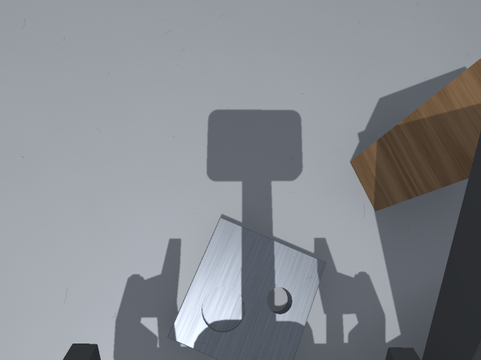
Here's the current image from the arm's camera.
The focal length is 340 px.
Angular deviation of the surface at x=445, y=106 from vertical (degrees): 0
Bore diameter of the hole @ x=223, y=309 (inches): 1
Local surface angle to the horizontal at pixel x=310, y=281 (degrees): 0
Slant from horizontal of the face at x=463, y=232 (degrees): 90
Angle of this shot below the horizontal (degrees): 75
